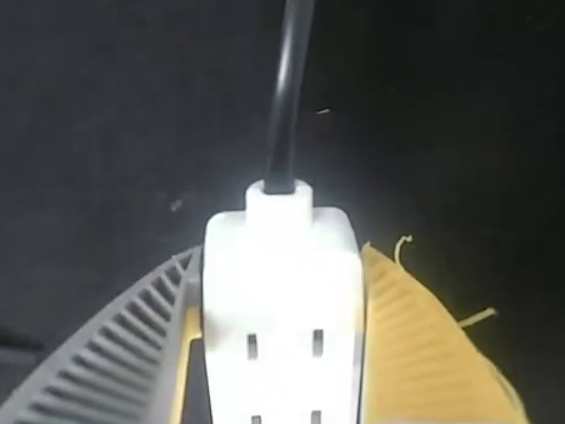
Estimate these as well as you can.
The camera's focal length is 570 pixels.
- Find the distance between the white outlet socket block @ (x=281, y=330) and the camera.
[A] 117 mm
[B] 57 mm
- A
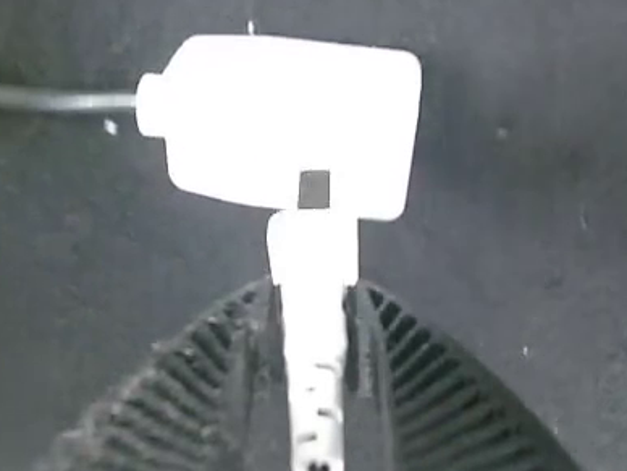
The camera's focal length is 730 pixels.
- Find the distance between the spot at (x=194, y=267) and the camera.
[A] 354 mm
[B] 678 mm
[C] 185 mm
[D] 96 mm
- C
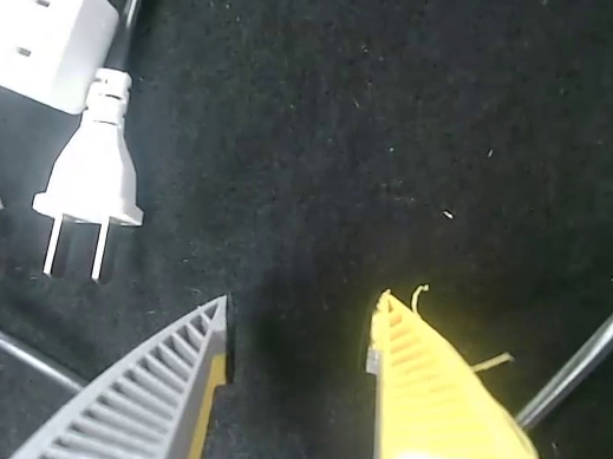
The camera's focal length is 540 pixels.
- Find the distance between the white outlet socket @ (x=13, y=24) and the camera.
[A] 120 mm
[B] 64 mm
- A
